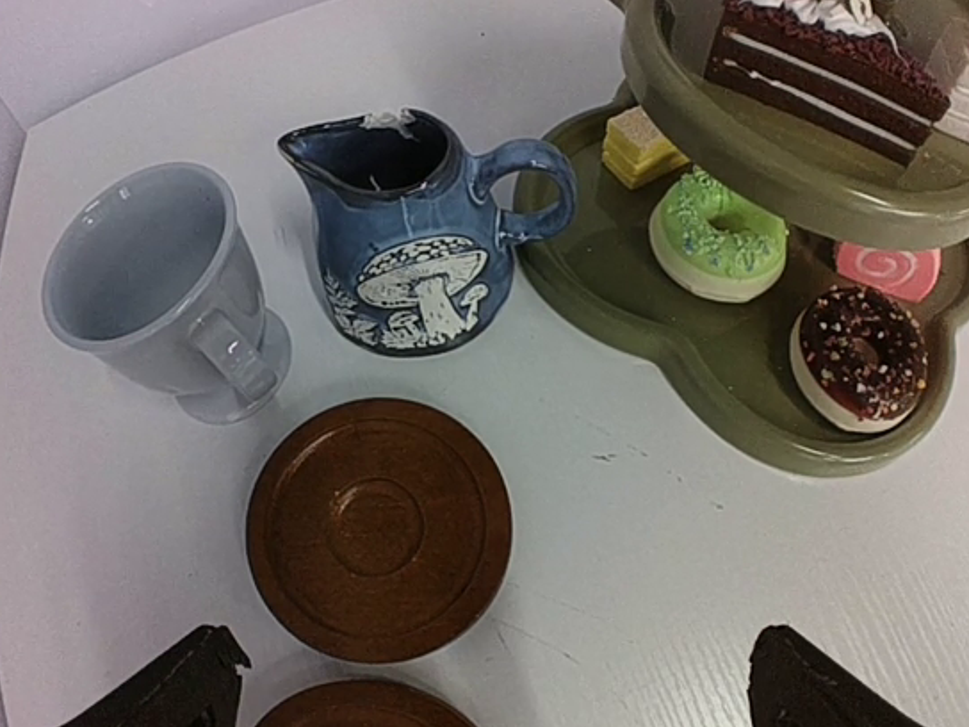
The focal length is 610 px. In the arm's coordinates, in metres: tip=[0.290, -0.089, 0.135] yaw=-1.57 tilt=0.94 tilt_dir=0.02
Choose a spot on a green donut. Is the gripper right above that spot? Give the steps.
Green donut: pixel (716, 234)
Where the gripper would land: (507, 665)
Error right in the image ~ 0.096 m
Error up in the image ~ 0.174 m
Image right, in the arm's axes = (cos(yaw), sin(yaw)) = (cos(-1.57), sin(-1.57)) = (0.001, -1.000)
Image up, in the arm's axes = (-sin(yaw), cos(yaw)) = (1.000, 0.001)
Move = error right * image right + error up * image up = 0.096 * (0.001, -1.000) + 0.174 * (1.000, 0.001) = (0.174, -0.096) m
Goal = tip + move = (0.290, -0.089) + (0.174, -0.096) = (0.464, -0.185) m
Distance to move = sqrt(0.174**2 + (-0.096)**2) = 0.199 m
Lined up (within 0.02 m)? 0.199 >= 0.02, so no
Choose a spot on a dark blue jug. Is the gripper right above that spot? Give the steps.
Dark blue jug: pixel (412, 234)
Where the gripper would land: (507, 665)
Error right in the image ~ -0.034 m
Error up in the image ~ 0.150 m
Image right, in the arm's axes = (cos(yaw), sin(yaw)) = (cos(-1.57), sin(-1.57)) = (0.001, -1.000)
Image up, in the arm's axes = (-sin(yaw), cos(yaw)) = (1.000, 0.001)
Move = error right * image right + error up * image up = -0.034 * (0.001, -1.000) + 0.150 * (1.000, 0.001) = (0.150, 0.034) m
Goal = tip + move = (0.290, -0.089) + (0.150, 0.034) = (0.440, -0.055) m
Distance to move = sqrt(0.150**2 + 0.034**2) = 0.154 m
Lined up (within 0.02 m)? 0.154 >= 0.02, so no
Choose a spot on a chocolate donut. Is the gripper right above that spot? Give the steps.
Chocolate donut: pixel (859, 355)
Where the gripper would land: (507, 665)
Error right in the image ~ 0.152 m
Error up in the image ~ 0.112 m
Image right, in the arm's axes = (cos(yaw), sin(yaw)) = (cos(-1.57), sin(-1.57)) = (0.001, -1.000)
Image up, in the arm's axes = (-sin(yaw), cos(yaw)) = (1.000, 0.001)
Move = error right * image right + error up * image up = 0.152 * (0.001, -1.000) + 0.112 * (1.000, 0.001) = (0.112, -0.152) m
Goal = tip + move = (0.290, -0.089) + (0.112, -0.152) = (0.402, -0.241) m
Distance to move = sqrt(0.112**2 + (-0.152)**2) = 0.189 m
Lined up (within 0.02 m)? 0.189 >= 0.02, so no
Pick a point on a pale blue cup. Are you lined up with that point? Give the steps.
Pale blue cup: pixel (150, 287)
Where the gripper would land: (507, 665)
Error right in the image ~ -0.153 m
Error up in the image ~ 0.140 m
Image right, in the arm's axes = (cos(yaw), sin(yaw)) = (cos(-1.57), sin(-1.57)) = (0.001, -1.000)
Image up, in the arm's axes = (-sin(yaw), cos(yaw)) = (1.000, 0.001)
Move = error right * image right + error up * image up = -0.153 * (0.001, -1.000) + 0.140 * (1.000, 0.001) = (0.140, 0.153) m
Goal = tip + move = (0.290, -0.089) + (0.140, 0.153) = (0.430, 0.064) m
Distance to move = sqrt(0.140**2 + 0.153**2) = 0.207 m
Lined up (within 0.02 m)? 0.207 >= 0.02, so no
